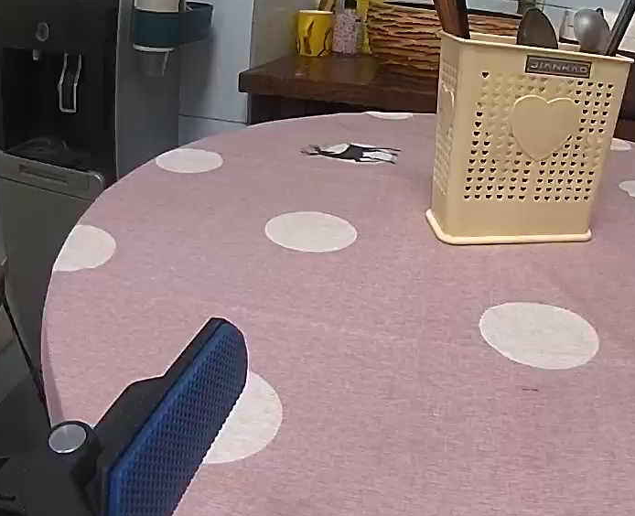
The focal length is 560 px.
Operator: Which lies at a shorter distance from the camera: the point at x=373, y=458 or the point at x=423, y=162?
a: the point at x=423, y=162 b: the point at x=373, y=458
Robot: b
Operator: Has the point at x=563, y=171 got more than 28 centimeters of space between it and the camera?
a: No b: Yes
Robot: b
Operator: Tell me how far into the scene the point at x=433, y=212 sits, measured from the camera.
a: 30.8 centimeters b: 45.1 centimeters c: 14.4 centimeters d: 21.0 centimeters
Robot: b
